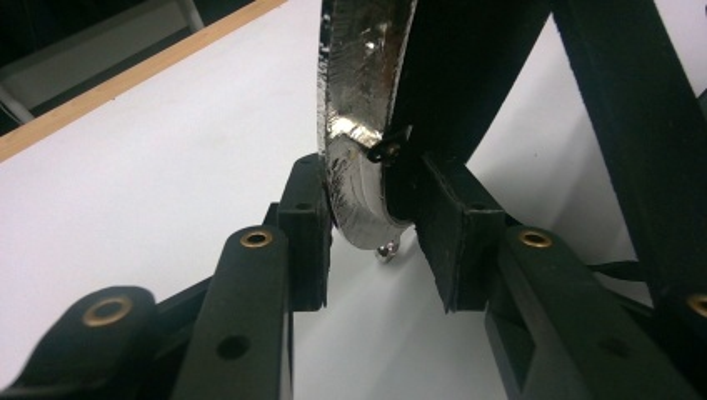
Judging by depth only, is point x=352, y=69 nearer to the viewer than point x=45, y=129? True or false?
true

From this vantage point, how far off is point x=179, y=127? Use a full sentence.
Point x=179, y=127 has a depth from the camera of 25.9 centimetres.

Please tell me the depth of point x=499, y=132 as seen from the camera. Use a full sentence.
The distance between the lens and point x=499, y=132 is 20.5 centimetres.

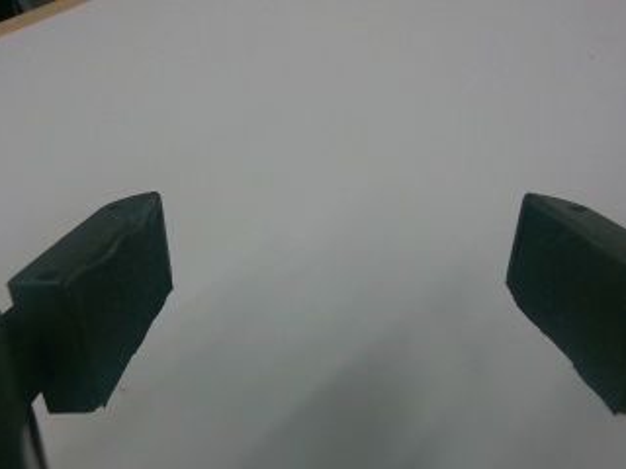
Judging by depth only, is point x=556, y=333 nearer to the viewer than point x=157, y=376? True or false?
true

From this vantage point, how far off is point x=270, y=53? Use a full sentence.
Point x=270, y=53 has a depth from the camera of 26.5 centimetres.

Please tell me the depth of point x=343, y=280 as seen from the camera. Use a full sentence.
The distance between the lens and point x=343, y=280 is 15.2 centimetres.

